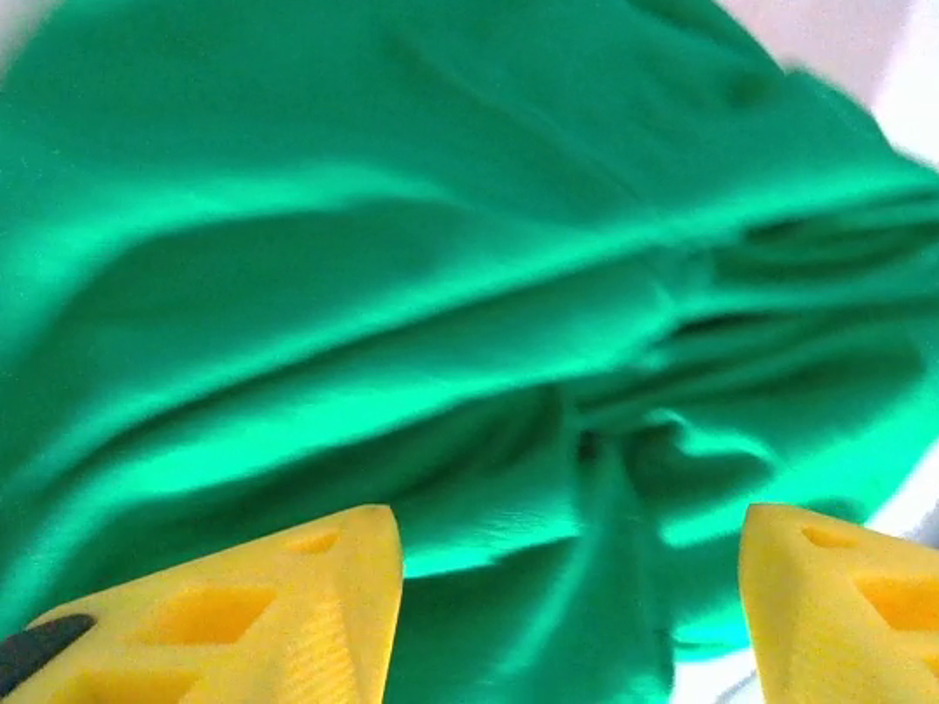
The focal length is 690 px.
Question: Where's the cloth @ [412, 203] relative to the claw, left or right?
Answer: Left, no doubt.

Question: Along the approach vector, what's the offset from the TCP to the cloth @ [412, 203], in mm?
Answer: The cloth @ [412, 203] is 77 mm ahead.

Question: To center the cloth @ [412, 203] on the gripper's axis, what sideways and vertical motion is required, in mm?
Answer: Move 35 mm left and 22 mm up.

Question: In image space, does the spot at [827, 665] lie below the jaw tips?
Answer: Yes.

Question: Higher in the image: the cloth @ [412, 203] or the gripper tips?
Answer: In the image, the cloth @ [412, 203] appears higher than the gripper tips.

